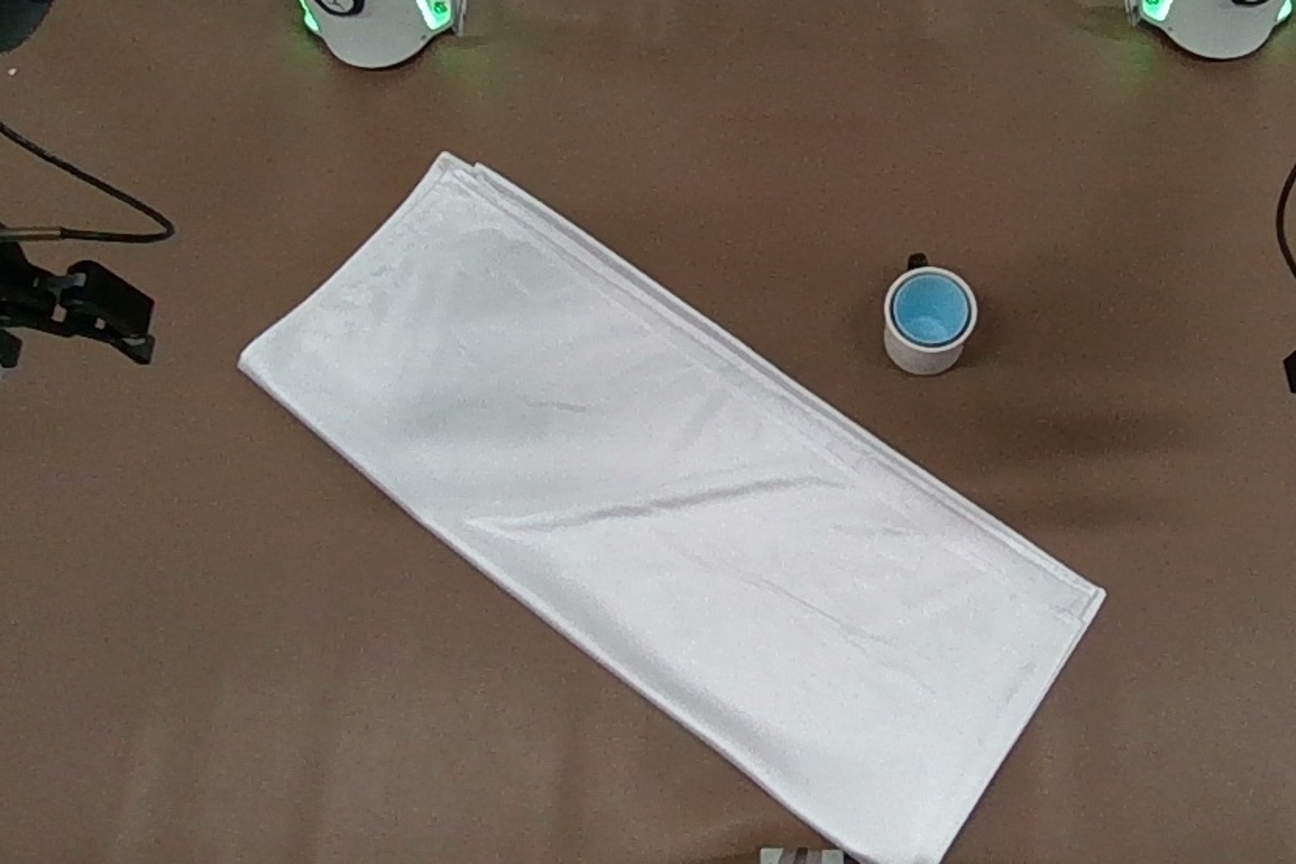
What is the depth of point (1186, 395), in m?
1.106
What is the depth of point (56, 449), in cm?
111.6
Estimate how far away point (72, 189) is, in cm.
123.2
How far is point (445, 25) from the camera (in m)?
1.293
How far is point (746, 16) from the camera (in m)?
1.278
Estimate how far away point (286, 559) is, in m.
1.067
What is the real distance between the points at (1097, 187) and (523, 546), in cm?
75.8
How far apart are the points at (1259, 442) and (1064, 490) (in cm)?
21.7
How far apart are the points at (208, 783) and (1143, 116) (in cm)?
123.5
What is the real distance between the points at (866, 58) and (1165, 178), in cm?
38.2
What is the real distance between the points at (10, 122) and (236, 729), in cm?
81.9
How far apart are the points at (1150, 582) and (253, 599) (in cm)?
91.5
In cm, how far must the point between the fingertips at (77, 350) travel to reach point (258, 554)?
41.3
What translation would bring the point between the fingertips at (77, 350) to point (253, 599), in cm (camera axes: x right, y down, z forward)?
-5.3, 24.5, 33.7
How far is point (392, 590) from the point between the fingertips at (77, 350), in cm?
42.1
